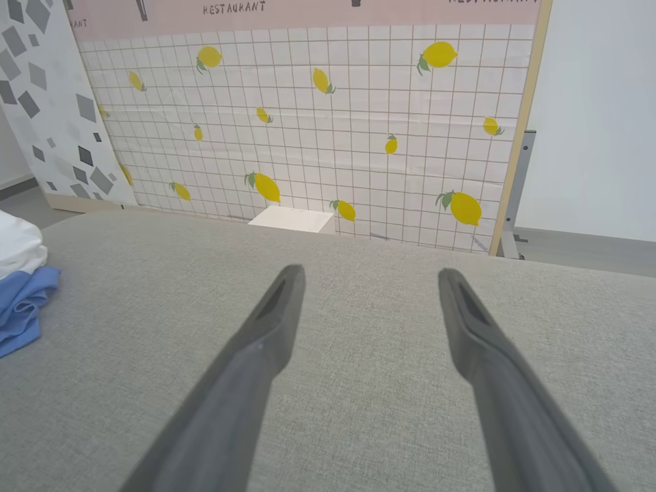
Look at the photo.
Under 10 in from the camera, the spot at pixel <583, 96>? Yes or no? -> no
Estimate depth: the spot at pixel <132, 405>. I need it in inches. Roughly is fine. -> 10 in
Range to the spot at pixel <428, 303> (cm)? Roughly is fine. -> 31 cm
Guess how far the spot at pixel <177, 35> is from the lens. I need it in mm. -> 865 mm
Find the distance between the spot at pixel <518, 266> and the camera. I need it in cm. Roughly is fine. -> 36 cm
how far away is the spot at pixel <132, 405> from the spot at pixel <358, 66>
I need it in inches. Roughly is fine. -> 29 in
